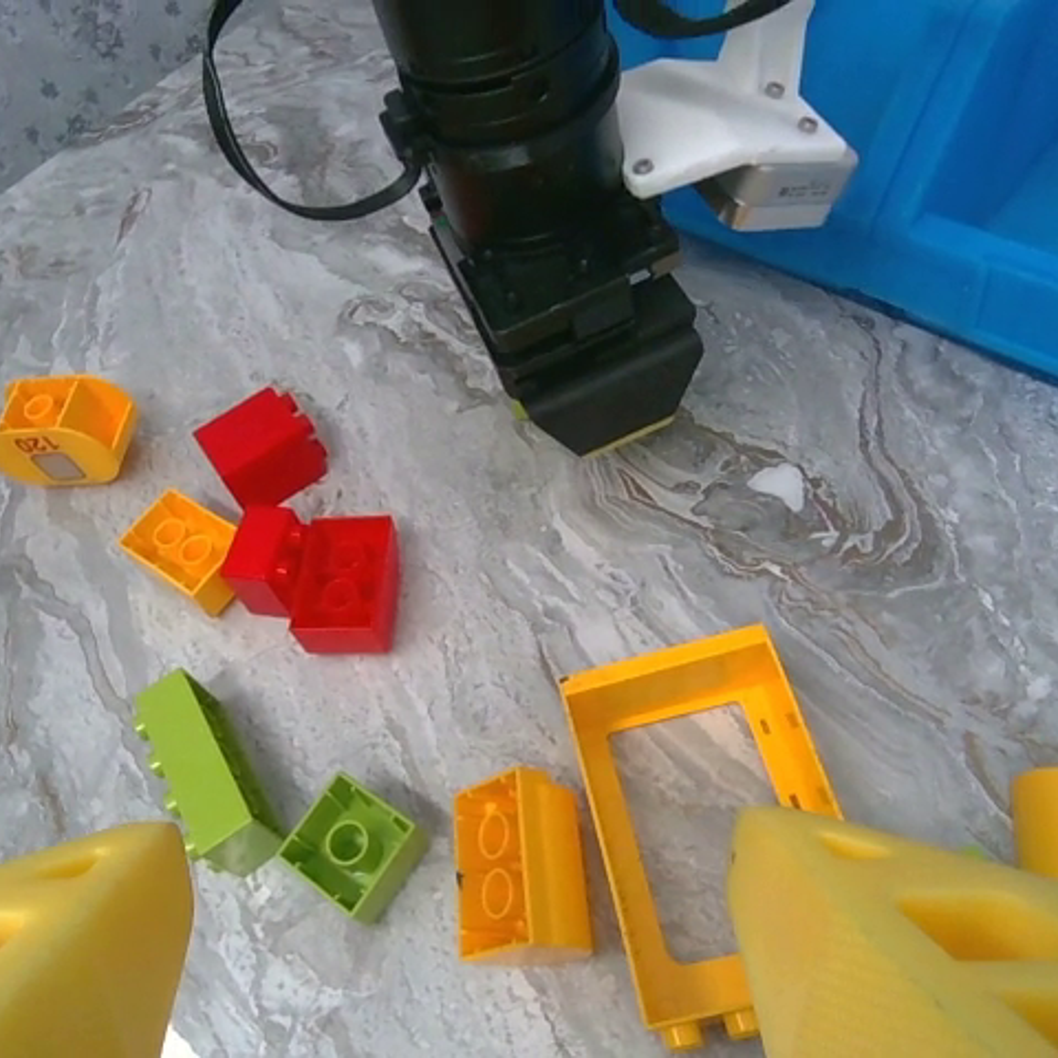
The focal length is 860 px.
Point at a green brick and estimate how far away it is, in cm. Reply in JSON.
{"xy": [217, 799], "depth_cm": 26.4}
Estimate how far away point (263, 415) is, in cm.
35.1
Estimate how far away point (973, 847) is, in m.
0.24
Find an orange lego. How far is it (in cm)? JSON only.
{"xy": [521, 880], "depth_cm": 23.7}
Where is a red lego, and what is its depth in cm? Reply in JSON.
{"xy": [261, 446], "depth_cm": 34.2}
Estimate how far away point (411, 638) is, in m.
0.32
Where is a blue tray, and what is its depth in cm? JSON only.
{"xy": [1026, 258], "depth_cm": 28.3}
